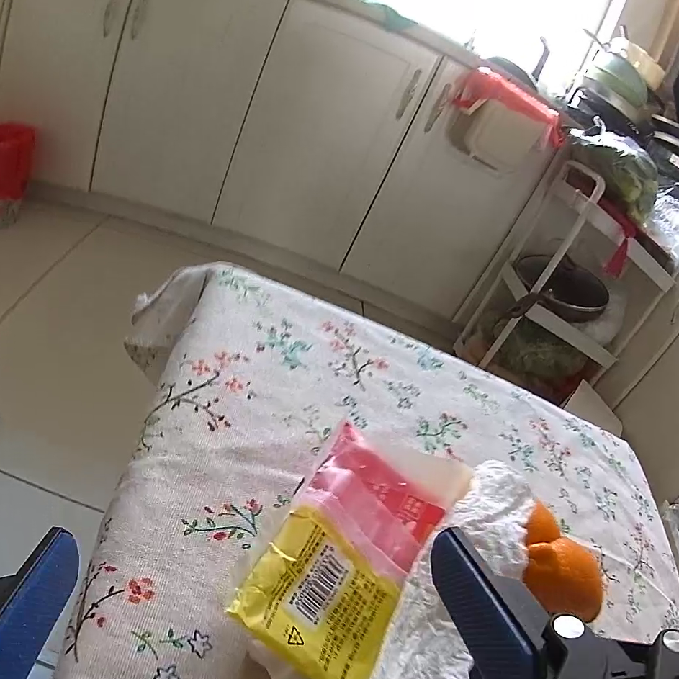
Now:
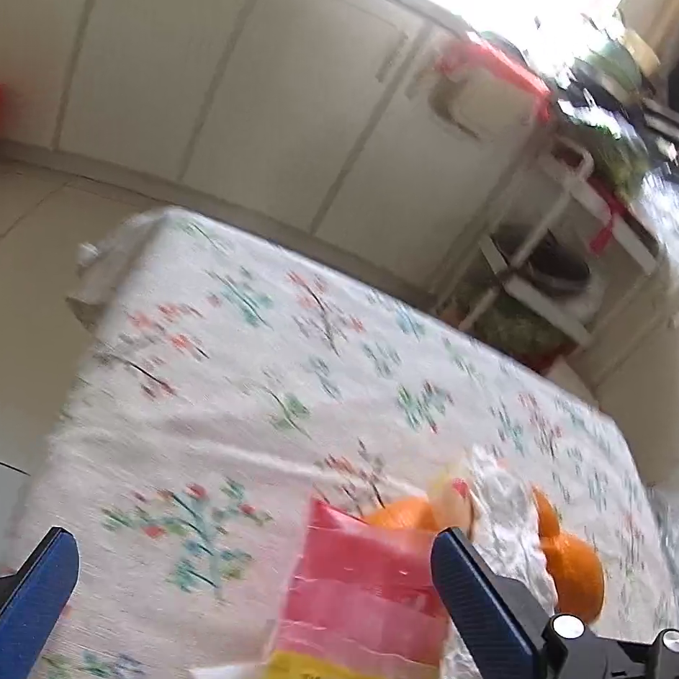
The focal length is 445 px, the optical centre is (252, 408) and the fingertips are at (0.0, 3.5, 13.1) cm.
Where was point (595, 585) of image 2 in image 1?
[592, 582]
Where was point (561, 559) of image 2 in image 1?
[556, 558]
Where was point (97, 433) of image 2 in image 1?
[171, 459]
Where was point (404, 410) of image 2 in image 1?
[422, 437]
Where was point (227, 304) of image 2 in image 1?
[271, 351]
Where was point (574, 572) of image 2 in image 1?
[570, 569]
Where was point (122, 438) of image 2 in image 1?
[192, 463]
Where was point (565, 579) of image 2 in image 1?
[561, 576]
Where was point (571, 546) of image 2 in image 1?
[567, 547]
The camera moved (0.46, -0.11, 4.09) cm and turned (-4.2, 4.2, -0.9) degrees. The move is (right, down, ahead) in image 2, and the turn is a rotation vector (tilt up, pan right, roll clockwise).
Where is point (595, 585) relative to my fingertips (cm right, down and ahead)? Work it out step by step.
In image 1: (592, 582)
Lens distortion: significant, but it mostly cancels in the depth
With the camera's turn undone = (592, 582) rotated by (4.2, -4.2, 0.9) degrees = (533, 542)
Shift in x = 533 - 595 = -62 px
Pixels from centre = 533 - 252 = 281 px
Depth = (focal length * move right - pixels from centre * move ahead) / shift = (445 * 0.46 - 281 * 4.09) / (-62) = (204.7 - 1149.29) / (-62) = -944.59 / (-62) = 15.2 cm
Right of the camera: about 16.4 cm
Down from the camera: about 8.5 cm
Offset = (right, down, depth) - fingertips = (16.4, 8.5, 15.2) - (0.0, 3.5, 13.1) = (16.4, 5.0, 2.1) cm
If I closed now, would that point be between the fingertips? no
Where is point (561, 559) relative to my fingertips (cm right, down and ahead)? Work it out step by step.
In image 1: (556, 558)
Lens distortion: significant, but it mostly cancels in the depth
With the camera's turn undone = (556, 558) rotated by (4.2, -4.2, 0.9) degrees = (503, 521)
Shift in x = 503 - 561 = -58 px
Pixels from centre = 503 - 252 = 251 px
Depth = (focal length * move right - pixels from centre * move ahead) / shift = (445 * 0.46 - 251 * 4.09) / (-58) = (204.7 - 1026.59) / (-58) = -821.89 / (-58) = 14.2 cm
Right of the camera: about 12.7 cm
Down from the camera: about 6.2 cm
Offset = (right, down, depth) - fingertips = (12.7, 6.2, 14.2) - (0.0, 3.5, 13.1) = (12.7, 2.7, 1.1) cm
If I closed now, would that point be between the fingertips? no
